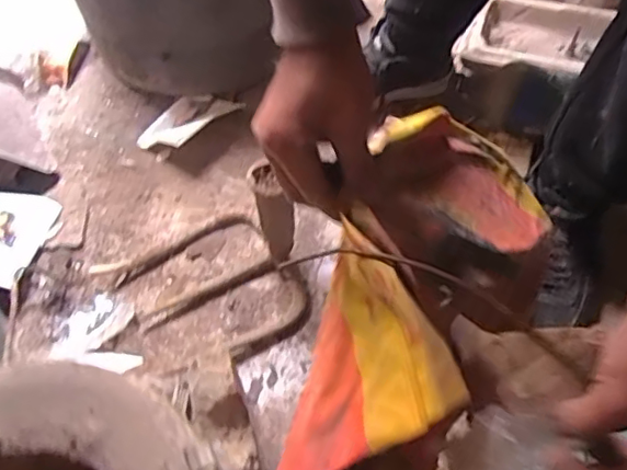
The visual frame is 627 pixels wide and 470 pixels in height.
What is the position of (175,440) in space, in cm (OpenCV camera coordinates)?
(-7.3, 11.0, 34.3)

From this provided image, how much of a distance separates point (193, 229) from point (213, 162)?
11.3cm

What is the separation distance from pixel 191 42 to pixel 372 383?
2.185ft

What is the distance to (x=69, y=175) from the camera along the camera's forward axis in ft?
3.123

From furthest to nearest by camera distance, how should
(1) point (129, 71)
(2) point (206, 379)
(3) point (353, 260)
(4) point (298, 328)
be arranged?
1. (1) point (129, 71)
2. (4) point (298, 328)
3. (2) point (206, 379)
4. (3) point (353, 260)

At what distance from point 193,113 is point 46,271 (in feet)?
1.060

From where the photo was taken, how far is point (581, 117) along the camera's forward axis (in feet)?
2.070

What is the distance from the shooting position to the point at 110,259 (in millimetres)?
876

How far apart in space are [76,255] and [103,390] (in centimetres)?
56.0

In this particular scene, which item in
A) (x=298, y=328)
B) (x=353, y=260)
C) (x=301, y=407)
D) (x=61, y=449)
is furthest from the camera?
(x=298, y=328)

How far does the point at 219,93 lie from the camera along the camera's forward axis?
1.022 m

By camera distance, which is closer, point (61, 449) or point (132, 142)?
point (61, 449)

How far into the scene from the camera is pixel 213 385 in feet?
2.122

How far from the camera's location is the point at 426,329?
382 millimetres

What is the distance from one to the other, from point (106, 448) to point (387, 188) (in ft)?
0.830

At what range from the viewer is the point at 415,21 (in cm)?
80.6

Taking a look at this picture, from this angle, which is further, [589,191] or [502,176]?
[589,191]

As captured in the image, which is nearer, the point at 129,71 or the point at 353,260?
the point at 353,260

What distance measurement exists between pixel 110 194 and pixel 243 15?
1.081 feet

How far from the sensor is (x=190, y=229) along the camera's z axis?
89.3 centimetres

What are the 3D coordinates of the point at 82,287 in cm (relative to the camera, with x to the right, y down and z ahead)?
(-30.6, 7.0, 85.7)

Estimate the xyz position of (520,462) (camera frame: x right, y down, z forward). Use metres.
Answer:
(0.126, 0.139, 0.379)

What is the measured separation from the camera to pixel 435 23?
0.807 meters
